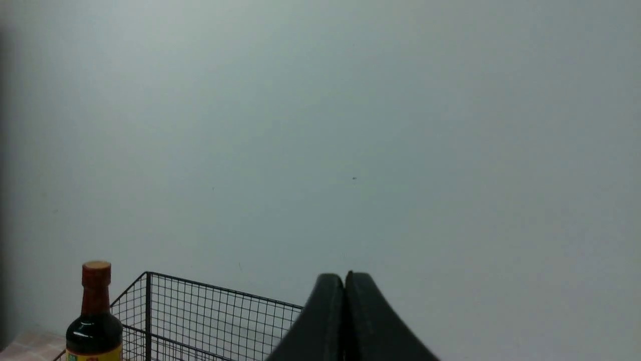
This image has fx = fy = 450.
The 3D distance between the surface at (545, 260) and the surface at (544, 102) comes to 7.9 inches.
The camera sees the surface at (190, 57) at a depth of 31.3 inches.
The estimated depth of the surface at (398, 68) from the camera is 25.3 inches.
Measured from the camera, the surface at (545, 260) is 23.1 inches away.
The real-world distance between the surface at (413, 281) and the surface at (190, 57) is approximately 21.0 inches.
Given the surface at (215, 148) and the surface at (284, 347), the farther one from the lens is the surface at (215, 148).
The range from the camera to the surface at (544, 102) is 22.4 inches.
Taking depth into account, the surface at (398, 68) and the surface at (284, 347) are 23.8 inches apart.
